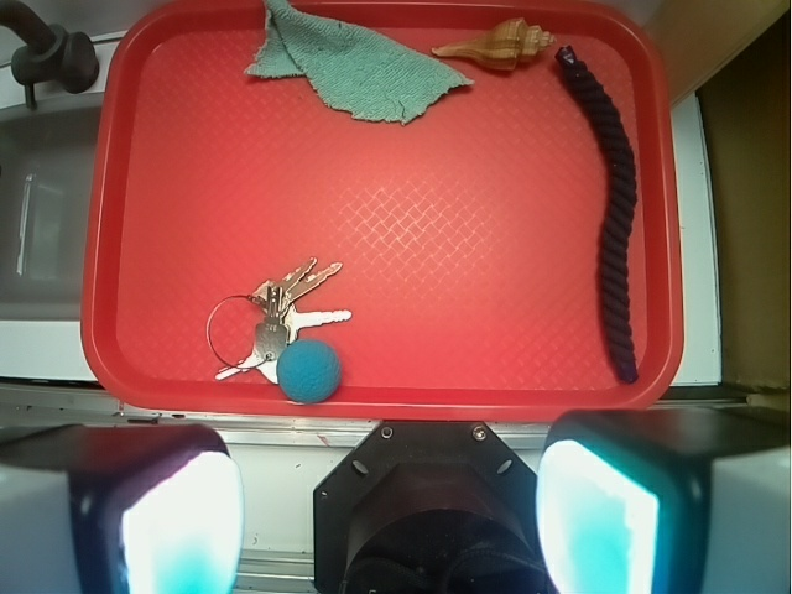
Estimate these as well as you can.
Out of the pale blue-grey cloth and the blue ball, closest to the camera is the blue ball.
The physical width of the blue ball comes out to 0.043m.
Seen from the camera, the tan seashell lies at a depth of 0.300m.
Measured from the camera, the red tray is 0.302m away.
